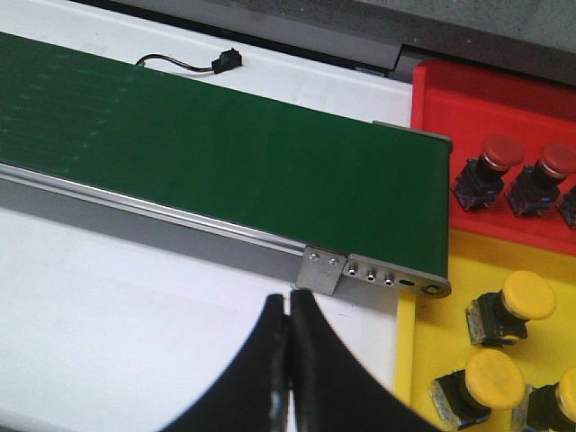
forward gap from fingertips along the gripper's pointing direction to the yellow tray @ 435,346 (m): 0.209
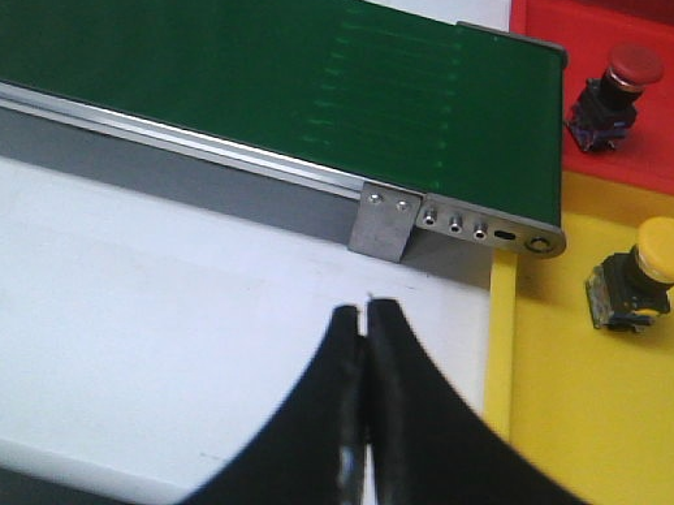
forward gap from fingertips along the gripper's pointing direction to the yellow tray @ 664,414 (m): 0.188
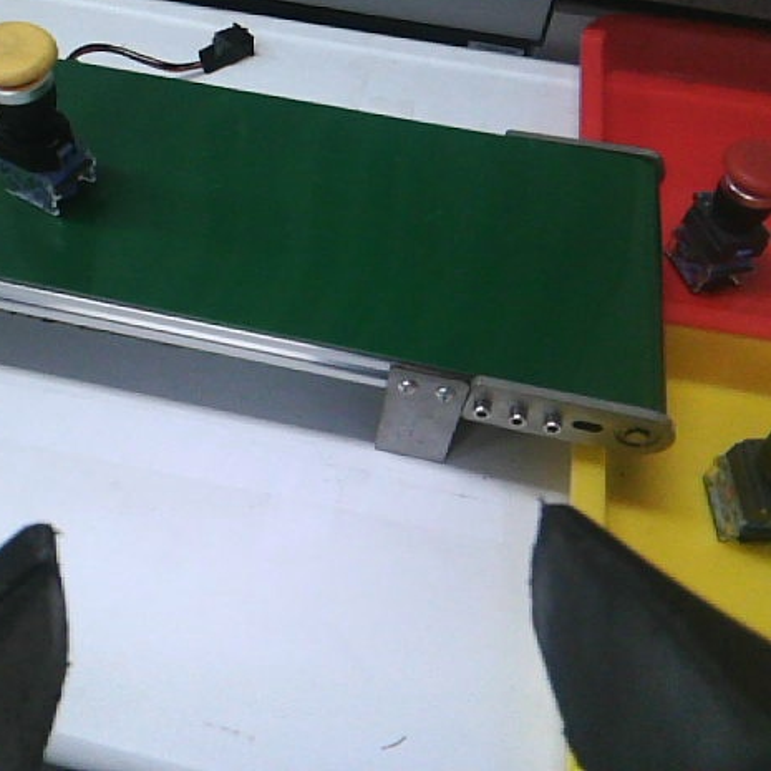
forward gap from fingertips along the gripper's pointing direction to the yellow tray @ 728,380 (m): 0.271
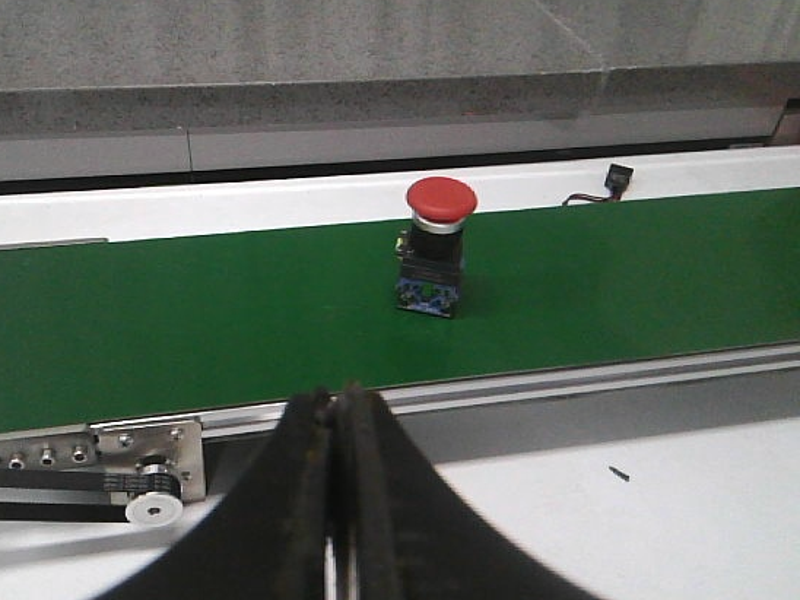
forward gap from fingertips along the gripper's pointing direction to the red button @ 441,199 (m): 0.287
